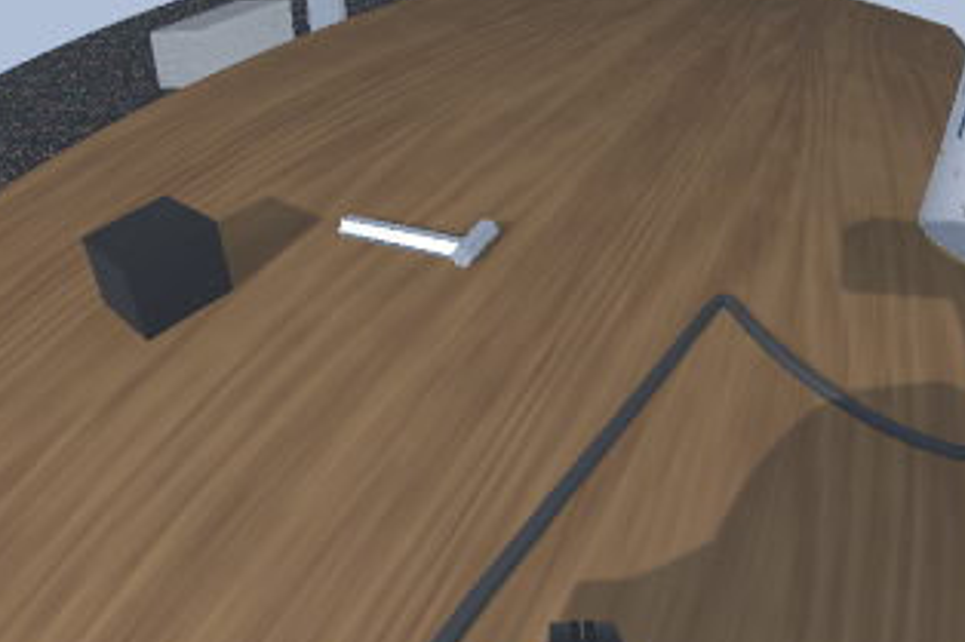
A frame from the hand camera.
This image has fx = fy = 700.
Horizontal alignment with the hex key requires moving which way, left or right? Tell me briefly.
Left, judging by the image.
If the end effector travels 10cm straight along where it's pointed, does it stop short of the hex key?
Yes.
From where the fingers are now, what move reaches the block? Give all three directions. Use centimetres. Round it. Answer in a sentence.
That's 14cm to the left, 9cm up and 8cm forward.
